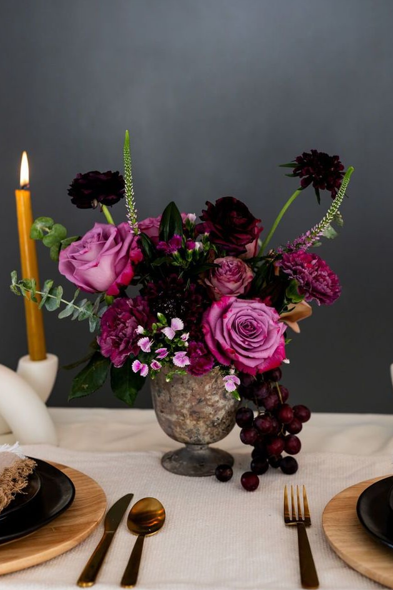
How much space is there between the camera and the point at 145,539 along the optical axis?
683mm

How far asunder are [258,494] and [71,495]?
22 cm

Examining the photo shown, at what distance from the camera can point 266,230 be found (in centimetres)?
210

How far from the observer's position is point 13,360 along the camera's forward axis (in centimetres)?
212

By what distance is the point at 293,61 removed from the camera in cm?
197

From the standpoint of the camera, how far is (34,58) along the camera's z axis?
6.51 feet

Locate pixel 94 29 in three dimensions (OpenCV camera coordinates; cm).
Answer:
(-29, -74, 197)

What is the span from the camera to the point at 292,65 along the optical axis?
197 centimetres

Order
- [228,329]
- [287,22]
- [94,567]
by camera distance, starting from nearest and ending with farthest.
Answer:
1. [94,567]
2. [228,329]
3. [287,22]

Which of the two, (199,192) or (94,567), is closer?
(94,567)

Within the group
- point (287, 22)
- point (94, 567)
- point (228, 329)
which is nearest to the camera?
point (94, 567)

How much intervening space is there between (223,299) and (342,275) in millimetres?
1330

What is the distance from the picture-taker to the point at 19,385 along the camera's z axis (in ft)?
3.24

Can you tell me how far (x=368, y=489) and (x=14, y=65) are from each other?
5.51ft

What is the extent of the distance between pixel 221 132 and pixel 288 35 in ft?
1.05

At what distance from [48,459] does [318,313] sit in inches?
51.4

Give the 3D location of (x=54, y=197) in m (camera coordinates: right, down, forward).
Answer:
(-0.41, -0.28, 2.02)

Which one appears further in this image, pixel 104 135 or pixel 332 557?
pixel 104 135

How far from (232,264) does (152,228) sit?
0.39 ft

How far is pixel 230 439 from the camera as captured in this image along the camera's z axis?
1.04 m

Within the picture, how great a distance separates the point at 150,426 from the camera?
1.09 meters

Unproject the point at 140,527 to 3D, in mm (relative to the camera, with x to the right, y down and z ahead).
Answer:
(-56, 233, 692)
